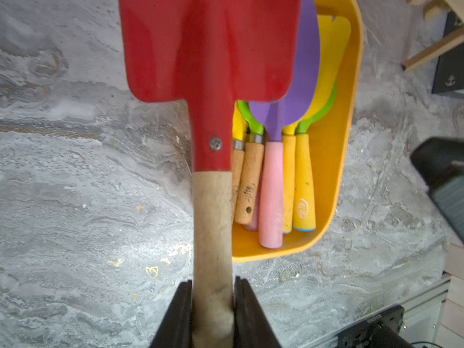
Prompt: Centring the yellow handle located at column 304, row 205 horizontally in the frame: does it need to travel right or left?
(A) right
(B) left
Response: B

Prompt: Which way across the photo must the wooden handle located at column 212, row 293 be dragged so that it reaches the yellow handle located at column 304, row 205? Select right or left.
(A) left
(B) right
Response: B

Prompt: Which direction on screen, down or up, brings the wooden handle located at column 212, row 293 to the purple shovel?
(A) up
(B) down
Response: A

